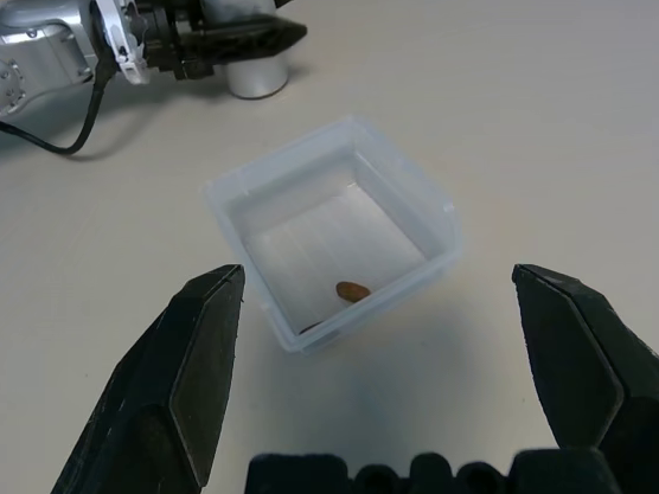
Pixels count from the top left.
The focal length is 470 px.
Input: Of the medicine @ (x=351, y=290) and the surface at (x=395, y=442), is the latter farther from the camera?
Output: no
Input: Depth to the surface at (x=614, y=153), please. I need it in millimeters. Digits only.
Output: 293
Input: What distance separates the surface at (x=599, y=315) from the medicine @ (x=351, y=290)? I need it in millimeters. Digits only.
Output: 161
